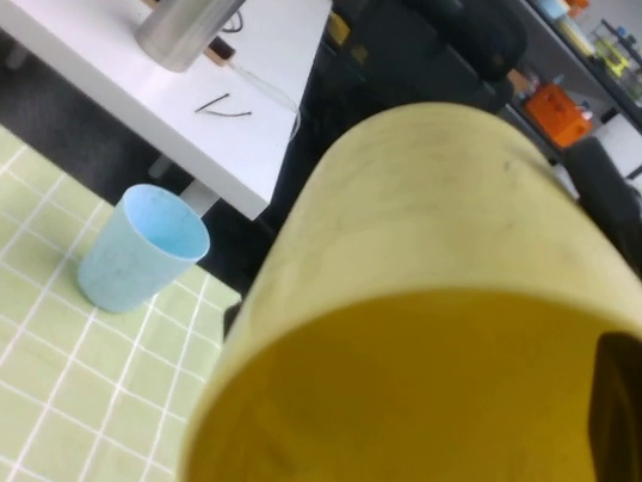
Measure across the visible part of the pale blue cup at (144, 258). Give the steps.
True size ≈ 8.7 cm
Endpoints: (107, 221), (169, 283)
Size in pixels = √((169 − 107)² + (283 − 221)²) = 88 px
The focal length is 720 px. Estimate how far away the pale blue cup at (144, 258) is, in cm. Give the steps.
Depth = focal length × true size ÷ size in pixels = 720 × 8.7 ÷ 88 = 71.2 cm
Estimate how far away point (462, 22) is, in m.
2.08
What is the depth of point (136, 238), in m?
0.70
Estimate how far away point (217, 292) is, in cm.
98.4
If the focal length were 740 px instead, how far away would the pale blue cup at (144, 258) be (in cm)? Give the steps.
Depth = focal length × true size ÷ size in pixels = 740 × 8.7 ÷ 88 = 73.2 cm
